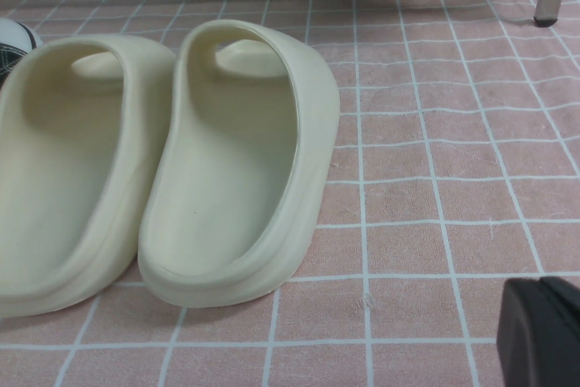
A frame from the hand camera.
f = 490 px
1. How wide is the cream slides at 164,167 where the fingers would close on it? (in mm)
99mm
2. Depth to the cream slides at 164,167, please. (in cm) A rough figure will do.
29cm
